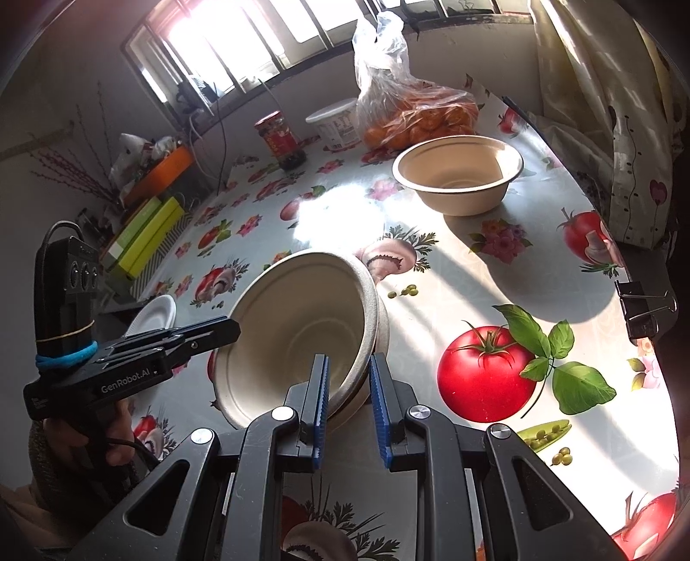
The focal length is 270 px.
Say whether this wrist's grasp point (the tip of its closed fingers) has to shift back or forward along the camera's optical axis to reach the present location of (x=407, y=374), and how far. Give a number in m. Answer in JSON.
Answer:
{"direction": "forward", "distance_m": 0.047}

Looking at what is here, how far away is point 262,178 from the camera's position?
2.012ft

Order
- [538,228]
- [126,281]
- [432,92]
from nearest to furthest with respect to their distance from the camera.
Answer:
1. [538,228]
2. [432,92]
3. [126,281]

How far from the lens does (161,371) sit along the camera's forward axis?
0.122 metres

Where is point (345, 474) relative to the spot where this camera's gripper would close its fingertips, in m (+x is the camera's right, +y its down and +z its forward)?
(0.000, 0.084, 0.018)

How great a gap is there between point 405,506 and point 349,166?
467 millimetres

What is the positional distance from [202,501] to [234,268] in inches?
14.36

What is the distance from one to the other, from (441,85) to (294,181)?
1.359ft

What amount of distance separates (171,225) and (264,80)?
19.61 inches

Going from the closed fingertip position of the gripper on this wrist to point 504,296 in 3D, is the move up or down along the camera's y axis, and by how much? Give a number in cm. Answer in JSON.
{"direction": "up", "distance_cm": 3.4}

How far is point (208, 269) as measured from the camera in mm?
418

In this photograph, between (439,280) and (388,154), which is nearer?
(439,280)

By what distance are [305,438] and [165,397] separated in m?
0.314

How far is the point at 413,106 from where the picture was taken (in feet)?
1.116

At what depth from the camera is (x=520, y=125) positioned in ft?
0.890

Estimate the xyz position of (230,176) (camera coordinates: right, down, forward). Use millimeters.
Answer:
(-350, -361, 708)

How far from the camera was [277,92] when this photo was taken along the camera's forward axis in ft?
1.767

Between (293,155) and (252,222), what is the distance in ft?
0.665

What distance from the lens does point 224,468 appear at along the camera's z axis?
63mm

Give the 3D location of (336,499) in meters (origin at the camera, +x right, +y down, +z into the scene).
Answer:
(-0.005, 0.137, 0.137)

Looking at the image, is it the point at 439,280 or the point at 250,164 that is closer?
the point at 439,280

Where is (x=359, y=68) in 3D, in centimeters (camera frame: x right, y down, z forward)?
(2.5, -36.6, 31.8)

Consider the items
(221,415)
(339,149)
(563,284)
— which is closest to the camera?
(563,284)

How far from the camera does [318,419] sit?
3.10 inches

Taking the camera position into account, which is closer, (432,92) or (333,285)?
(333,285)

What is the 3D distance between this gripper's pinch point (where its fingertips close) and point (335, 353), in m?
0.062

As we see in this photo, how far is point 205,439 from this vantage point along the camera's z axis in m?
0.063
